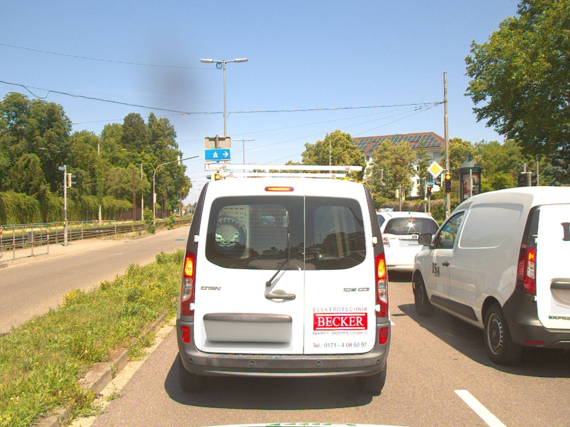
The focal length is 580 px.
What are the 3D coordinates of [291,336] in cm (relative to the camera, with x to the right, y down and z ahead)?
(5, 89, 437)

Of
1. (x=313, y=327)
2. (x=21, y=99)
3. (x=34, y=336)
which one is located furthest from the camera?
(x=21, y=99)

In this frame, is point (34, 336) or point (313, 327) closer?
point (313, 327)

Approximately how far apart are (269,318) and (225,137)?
973 inches

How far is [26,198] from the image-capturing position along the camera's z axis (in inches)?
2055

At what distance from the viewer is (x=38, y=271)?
15.5m

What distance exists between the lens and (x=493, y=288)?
6.08 meters

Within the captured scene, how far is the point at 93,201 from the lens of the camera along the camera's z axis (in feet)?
248

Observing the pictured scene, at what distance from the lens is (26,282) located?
12756 millimetres

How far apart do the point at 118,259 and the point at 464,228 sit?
14013mm

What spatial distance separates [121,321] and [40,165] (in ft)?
182

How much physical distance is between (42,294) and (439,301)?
23.9 ft

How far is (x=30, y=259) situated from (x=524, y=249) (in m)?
17.4

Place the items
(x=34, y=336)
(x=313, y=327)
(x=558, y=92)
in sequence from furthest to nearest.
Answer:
(x=558, y=92)
(x=34, y=336)
(x=313, y=327)

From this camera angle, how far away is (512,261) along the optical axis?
5.74 m

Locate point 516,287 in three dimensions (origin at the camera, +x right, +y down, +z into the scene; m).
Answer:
(2.26, 0.69, 5.65)

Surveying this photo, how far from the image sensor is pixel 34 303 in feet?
32.0

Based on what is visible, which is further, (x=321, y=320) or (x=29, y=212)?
(x=29, y=212)

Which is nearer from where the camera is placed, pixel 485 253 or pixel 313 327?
pixel 313 327

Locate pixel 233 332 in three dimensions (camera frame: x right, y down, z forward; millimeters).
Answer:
(-385, 852, 4303)

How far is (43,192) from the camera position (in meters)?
55.9

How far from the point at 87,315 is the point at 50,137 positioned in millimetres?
61983

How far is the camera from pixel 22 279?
533 inches
